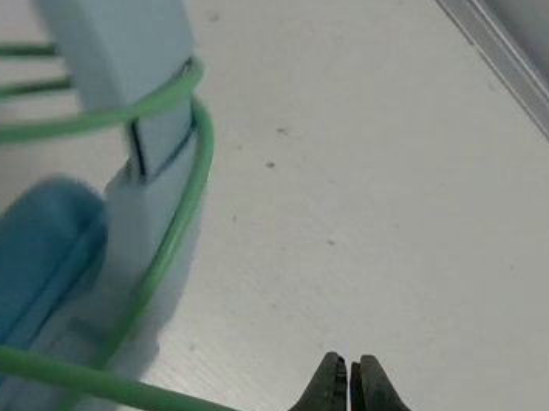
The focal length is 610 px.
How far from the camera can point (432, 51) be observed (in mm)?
495

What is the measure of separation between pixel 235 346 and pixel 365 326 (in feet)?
0.319

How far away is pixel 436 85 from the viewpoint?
491 mm

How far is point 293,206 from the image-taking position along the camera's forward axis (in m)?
0.435

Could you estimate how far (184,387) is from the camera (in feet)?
1.287

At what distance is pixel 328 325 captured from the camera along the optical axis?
1.406 ft

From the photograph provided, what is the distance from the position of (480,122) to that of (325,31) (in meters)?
0.148

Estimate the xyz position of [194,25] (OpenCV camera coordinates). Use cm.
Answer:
(-5.3, -12.1, 43.6)

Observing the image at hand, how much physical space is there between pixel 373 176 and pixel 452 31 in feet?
0.489

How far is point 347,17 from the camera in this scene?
18.68 inches

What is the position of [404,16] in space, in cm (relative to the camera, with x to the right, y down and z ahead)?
(10.4, -15.0, 49.2)

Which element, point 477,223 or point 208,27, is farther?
point 477,223

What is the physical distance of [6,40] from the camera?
39.7 cm

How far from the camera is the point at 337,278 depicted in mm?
437

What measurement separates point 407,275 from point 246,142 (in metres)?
0.155

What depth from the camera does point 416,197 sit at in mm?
468

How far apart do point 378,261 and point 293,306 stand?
75 millimetres

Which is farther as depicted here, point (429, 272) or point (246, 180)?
point (429, 272)

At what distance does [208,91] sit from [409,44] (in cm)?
17.0

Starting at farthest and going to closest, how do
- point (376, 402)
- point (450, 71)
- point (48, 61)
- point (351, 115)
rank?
1. point (450, 71)
2. point (351, 115)
3. point (48, 61)
4. point (376, 402)

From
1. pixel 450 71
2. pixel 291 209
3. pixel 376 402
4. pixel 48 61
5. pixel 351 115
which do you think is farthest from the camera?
pixel 450 71

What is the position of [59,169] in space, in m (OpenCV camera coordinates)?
(-0.129, -0.021, 0.394)

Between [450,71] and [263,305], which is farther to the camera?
[450,71]
